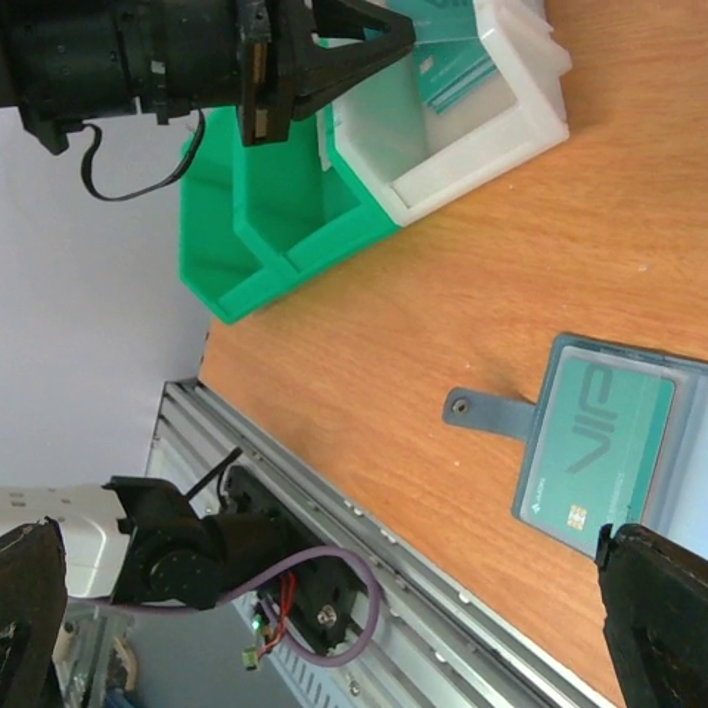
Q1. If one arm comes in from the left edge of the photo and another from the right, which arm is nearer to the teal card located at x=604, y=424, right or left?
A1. right

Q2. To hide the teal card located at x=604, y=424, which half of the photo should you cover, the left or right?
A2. right

